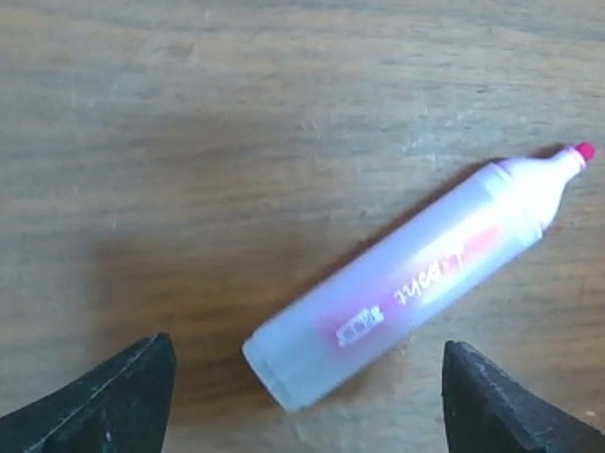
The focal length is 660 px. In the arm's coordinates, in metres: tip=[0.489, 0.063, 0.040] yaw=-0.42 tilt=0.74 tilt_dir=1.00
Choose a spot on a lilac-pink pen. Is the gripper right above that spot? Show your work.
Lilac-pink pen: at (415, 279)
Going straight down, the gripper lands at: (302, 345)
Error right in the picture ~ 0.028 m
Error up in the picture ~ 0.015 m
Picture right, in the arm's axes = (cos(yaw), sin(yaw)) = (cos(-0.42), sin(-0.42)) = (0.913, -0.408)
Picture up, in the arm's axes = (-sin(yaw), cos(yaw)) = (0.408, 0.913)
Move = error right * picture right + error up * picture up = 0.028 * (0.913, -0.408) + 0.015 * (0.408, 0.913) = (0.032, 0.002) m
Goal = tip + move = (0.489, 0.063) + (0.032, 0.002) = (0.521, 0.065) m
Distance to move = sqrt(0.032**2 + 0.002**2) = 0.032 m
Lined up (within 0.02 m)? 0.032 >= 0.02, so no
